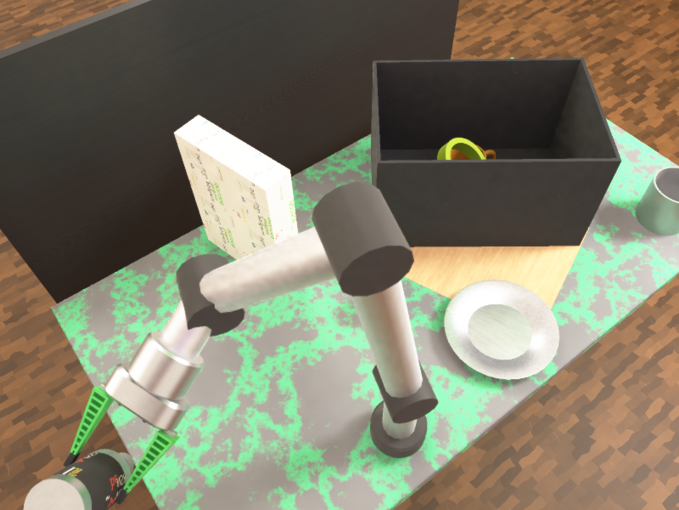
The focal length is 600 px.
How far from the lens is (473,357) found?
97.5 centimetres

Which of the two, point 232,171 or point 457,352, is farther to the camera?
point 457,352

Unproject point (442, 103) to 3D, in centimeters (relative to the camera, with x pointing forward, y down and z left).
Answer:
(117.1, -29.4, -20.0)

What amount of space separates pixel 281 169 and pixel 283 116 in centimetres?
56.8

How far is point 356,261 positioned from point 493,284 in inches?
25.53

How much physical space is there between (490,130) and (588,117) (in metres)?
0.21

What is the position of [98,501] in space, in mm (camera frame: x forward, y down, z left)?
(639, 260, 255)

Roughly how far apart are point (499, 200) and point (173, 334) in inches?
23.58

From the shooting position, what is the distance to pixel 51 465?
155.8cm

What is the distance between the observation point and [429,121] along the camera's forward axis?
47.61 inches

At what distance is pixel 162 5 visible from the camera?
1045mm

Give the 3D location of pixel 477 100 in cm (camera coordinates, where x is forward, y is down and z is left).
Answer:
(116.5, -29.7, -26.6)

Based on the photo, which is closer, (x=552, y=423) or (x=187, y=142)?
(x=187, y=142)

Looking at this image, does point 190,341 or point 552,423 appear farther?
point 552,423

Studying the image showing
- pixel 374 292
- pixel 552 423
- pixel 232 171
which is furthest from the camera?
pixel 552 423

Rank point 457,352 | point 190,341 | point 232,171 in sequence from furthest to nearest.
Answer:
1. point 457,352
2. point 232,171
3. point 190,341

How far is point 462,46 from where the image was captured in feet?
8.43

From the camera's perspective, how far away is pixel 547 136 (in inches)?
48.73

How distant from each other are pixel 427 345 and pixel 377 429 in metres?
0.18

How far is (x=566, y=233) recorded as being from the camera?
1.09 meters

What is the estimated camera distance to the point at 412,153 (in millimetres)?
1264

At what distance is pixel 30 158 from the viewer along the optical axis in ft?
3.55

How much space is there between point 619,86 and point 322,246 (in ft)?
7.54
